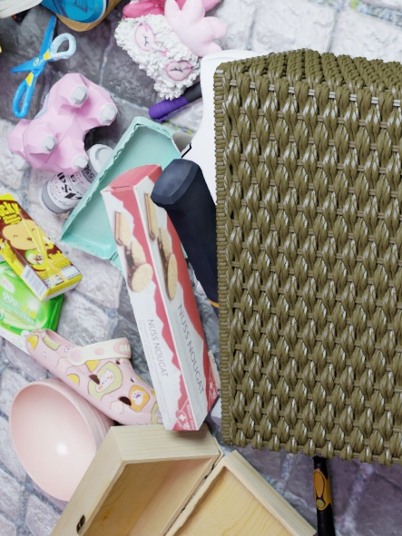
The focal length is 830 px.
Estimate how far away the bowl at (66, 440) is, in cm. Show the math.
Edges: (83, 398), (32, 481)
Actual size parallel to the image plane ≈ 12.0 cm
Size in pixels = √((83 − 32)² + (481 − 398)²) = 97 px
Distance from the camera = focal length × actual size ÷ size in pixels = 830 × 12.0 ÷ 97 = 102.7 cm
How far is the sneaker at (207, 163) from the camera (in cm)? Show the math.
Edges: (258, 51), (208, 295)
Actual size parallel to the image plane ≈ 23.8 cm
Size in pixels = √((258 − 208)² + (295 − 51)²) = 249 px
Distance from the camera = focal length × actual size ÷ size in pixels = 830 × 23.8 ÷ 249 = 79.3 cm
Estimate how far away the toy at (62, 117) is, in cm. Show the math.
Edges: (90, 80), (36, 169)
Actual size parallel to the image plane ≈ 11.4 cm
Size in pixels = √((90 − 36)² + (169 − 80)²) = 104 px
Distance from the camera = focal length × actual size ÷ size in pixels = 830 × 11.4 ÷ 104 = 91.0 cm
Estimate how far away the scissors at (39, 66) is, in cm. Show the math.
Edges: (73, 35), (13, 114)
Actual size parallel to the image plane ≈ 11.0 cm
Size in pixels = √((73 − 13)² + (114 − 35)²) = 99 px
Distance from the camera = focal length × actual size ÷ size in pixels = 830 × 11.0 ÷ 99 = 92.2 cm
